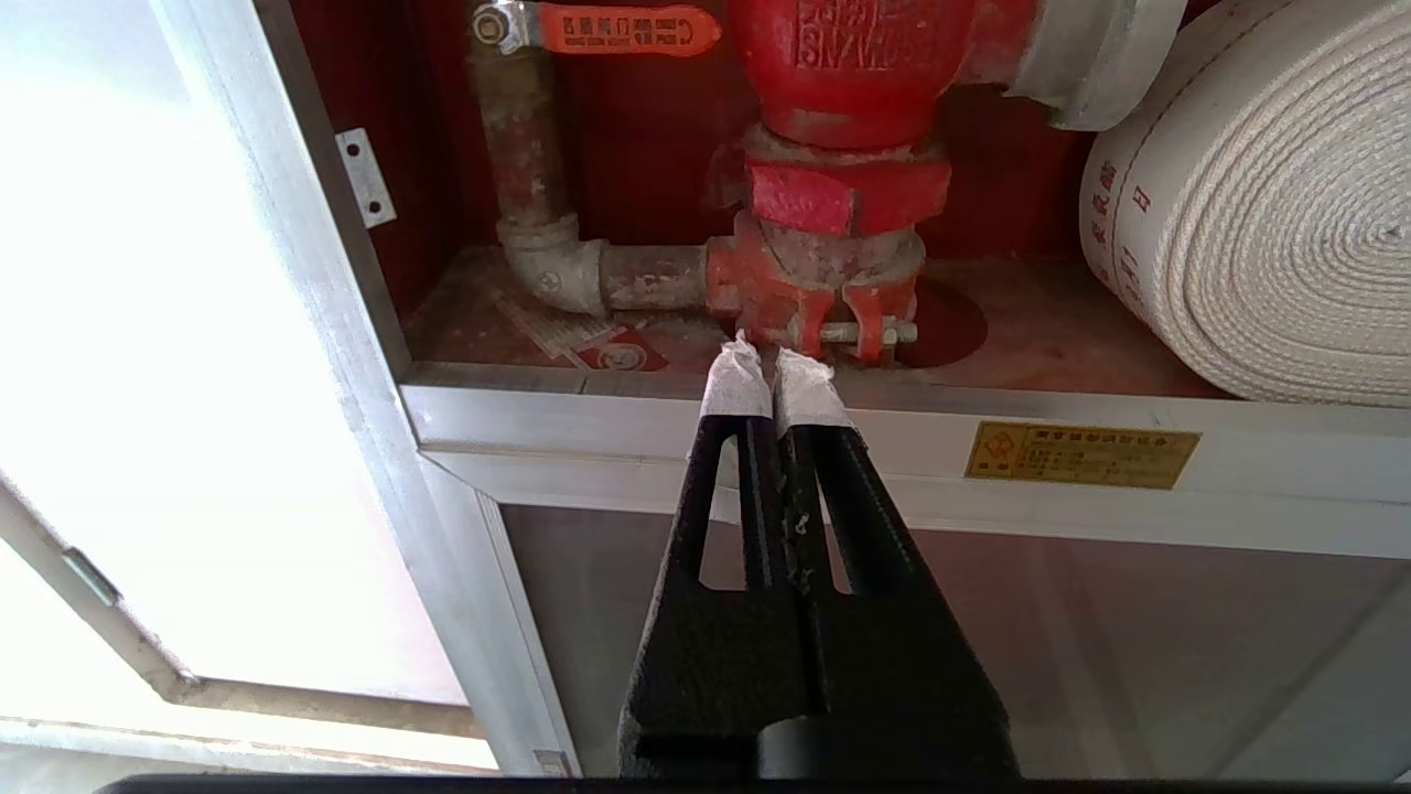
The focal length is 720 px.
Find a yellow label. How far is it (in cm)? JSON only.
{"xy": [1080, 454], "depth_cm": 32.1}
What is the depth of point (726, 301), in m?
0.37
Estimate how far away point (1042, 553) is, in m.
0.36
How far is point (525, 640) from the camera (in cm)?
47.5
